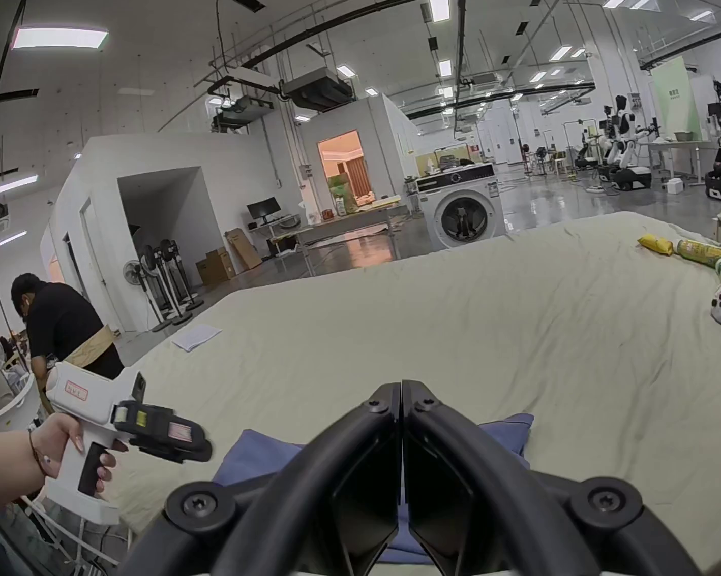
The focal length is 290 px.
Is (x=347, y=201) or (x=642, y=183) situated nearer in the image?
(x=347, y=201)

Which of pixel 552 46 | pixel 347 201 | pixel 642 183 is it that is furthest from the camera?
pixel 552 46

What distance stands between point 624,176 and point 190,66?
9.471 metres

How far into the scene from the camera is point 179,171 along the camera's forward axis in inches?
183.60

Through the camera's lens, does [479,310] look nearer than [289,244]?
Yes

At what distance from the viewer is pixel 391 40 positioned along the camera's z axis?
631.6 cm

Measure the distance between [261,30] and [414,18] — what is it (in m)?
4.017

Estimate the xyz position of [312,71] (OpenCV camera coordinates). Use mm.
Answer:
(-1148, -4338, 4772)

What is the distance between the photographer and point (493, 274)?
740mm

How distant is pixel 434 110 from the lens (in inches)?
268.75

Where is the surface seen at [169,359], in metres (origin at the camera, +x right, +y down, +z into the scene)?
(-0.664, 0.256, 0.852)

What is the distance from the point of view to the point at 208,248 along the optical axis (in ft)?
18.265

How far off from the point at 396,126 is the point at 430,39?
3348 millimetres

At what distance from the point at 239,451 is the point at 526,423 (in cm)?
43.5

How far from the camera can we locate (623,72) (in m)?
3.189

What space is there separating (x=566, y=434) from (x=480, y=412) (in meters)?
0.125

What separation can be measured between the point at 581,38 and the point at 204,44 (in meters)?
8.959

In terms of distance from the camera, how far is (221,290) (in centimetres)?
475.2

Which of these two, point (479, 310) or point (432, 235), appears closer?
point (479, 310)

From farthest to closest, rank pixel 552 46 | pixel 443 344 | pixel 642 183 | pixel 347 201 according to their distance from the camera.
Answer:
pixel 552 46, pixel 642 183, pixel 347 201, pixel 443 344

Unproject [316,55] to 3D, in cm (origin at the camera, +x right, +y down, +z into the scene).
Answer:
(-156.5, -656.8, 645.5)

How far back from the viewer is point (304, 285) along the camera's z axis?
1227mm

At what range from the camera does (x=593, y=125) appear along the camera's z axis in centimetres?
522.1
